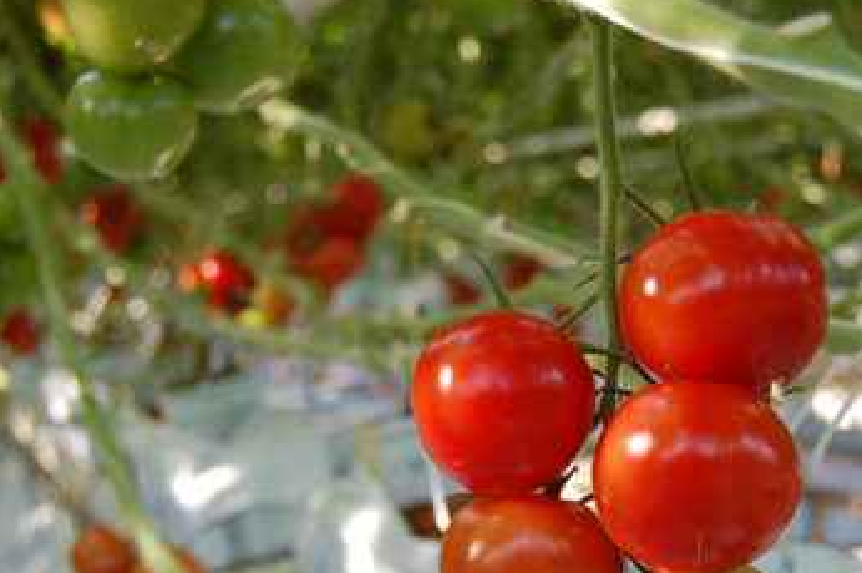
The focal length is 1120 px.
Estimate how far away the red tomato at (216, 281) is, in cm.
132.6
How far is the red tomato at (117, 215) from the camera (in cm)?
140.5
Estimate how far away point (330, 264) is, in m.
1.23
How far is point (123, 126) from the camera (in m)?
0.57
